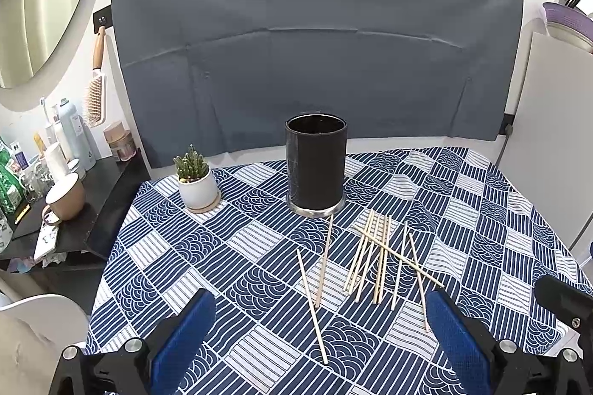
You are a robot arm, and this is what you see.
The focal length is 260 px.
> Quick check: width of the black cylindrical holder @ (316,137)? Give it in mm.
96
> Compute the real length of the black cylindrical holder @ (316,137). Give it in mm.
191
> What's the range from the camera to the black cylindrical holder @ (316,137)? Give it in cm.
38.4
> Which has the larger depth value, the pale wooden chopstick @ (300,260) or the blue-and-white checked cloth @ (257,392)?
pale wooden chopstick
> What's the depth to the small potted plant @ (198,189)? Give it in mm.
451
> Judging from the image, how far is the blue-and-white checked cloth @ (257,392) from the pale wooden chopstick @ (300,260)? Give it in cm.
21.1
